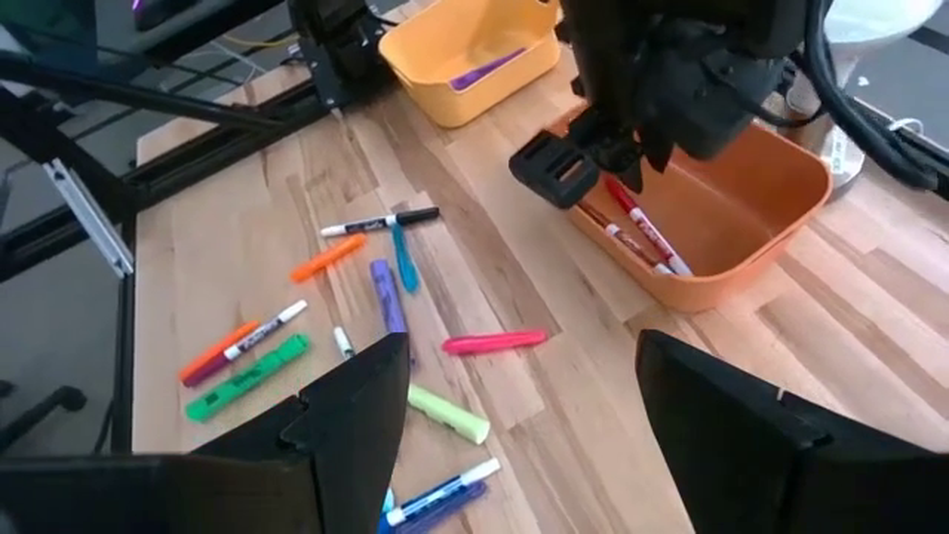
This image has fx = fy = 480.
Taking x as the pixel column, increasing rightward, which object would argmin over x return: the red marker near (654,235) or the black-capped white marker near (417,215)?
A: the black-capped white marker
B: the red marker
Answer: A
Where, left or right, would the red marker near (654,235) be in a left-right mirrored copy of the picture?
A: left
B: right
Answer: A
